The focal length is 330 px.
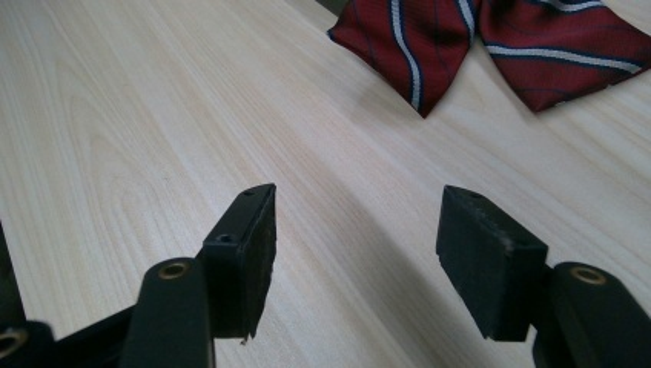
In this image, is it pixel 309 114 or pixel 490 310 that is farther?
pixel 309 114

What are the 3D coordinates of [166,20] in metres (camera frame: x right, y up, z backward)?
(-0.110, 0.113, -0.230)

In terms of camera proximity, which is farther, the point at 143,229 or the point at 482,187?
the point at 143,229

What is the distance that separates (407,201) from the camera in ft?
0.492

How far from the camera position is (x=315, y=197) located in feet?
0.525

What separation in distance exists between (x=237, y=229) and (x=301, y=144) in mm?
102

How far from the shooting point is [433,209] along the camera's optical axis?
0.481 ft

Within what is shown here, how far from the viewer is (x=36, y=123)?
0.221 meters

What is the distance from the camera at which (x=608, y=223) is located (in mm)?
130

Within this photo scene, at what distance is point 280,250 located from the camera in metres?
0.154

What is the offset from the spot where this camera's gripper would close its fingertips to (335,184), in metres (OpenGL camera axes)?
(-0.004, 0.006, -0.048)

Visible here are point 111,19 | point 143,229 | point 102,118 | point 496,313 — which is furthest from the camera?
point 111,19

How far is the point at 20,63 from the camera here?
9.77 inches

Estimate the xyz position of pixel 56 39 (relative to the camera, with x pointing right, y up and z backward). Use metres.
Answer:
(-0.203, 0.109, -0.250)

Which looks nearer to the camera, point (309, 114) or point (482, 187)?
point (482, 187)

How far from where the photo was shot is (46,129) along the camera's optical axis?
216mm

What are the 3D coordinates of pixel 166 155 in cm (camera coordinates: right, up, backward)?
(-8.9, 1.6, -18.8)

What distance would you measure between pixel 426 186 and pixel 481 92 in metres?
0.056

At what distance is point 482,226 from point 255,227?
53 millimetres

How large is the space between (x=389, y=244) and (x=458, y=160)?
0.165 feet

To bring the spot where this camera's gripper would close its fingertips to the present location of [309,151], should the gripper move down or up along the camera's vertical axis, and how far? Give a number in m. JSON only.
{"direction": "up", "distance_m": 0.023}

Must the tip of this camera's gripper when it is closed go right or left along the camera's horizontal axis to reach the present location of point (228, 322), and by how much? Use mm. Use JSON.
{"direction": "left", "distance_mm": 30}

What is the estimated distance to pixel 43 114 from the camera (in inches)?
8.76

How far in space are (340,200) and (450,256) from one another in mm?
70

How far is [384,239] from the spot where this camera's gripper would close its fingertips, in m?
0.042

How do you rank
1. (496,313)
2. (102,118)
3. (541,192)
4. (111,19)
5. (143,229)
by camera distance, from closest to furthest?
1. (496,313)
2. (541,192)
3. (143,229)
4. (102,118)
5. (111,19)

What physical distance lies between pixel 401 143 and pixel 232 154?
0.289 feet
